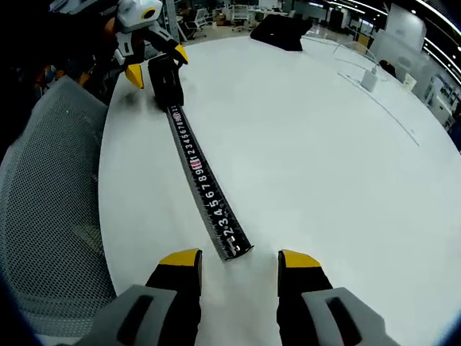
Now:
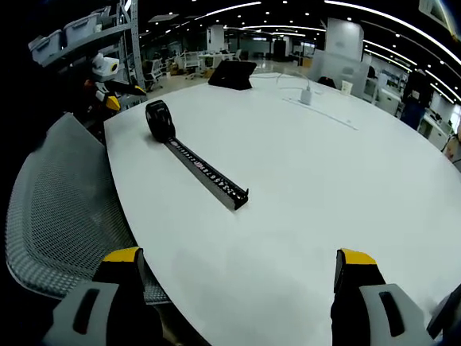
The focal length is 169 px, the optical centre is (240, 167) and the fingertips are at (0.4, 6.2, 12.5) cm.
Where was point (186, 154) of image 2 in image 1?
[183, 135]
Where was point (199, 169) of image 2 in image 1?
[187, 159]
